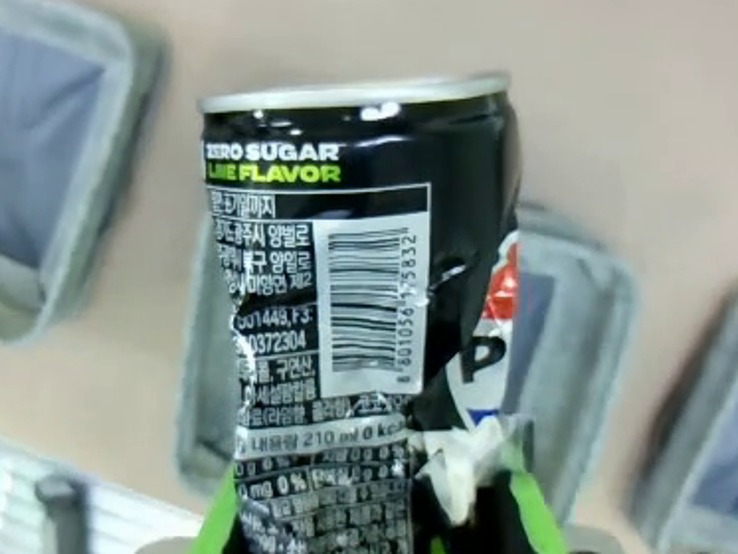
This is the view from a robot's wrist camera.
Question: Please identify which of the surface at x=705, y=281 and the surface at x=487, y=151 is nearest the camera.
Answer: The surface at x=487, y=151

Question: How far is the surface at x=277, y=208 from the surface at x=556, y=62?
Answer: Roughly 438 millimetres

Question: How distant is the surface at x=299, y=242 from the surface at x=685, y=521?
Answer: Roughly 570 millimetres

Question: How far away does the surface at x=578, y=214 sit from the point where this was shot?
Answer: Roughly 510 millimetres

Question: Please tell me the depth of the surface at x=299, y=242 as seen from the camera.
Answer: Roughly 105 millimetres

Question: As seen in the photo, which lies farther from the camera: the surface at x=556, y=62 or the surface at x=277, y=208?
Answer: The surface at x=556, y=62

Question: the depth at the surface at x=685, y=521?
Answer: Roughly 553 millimetres

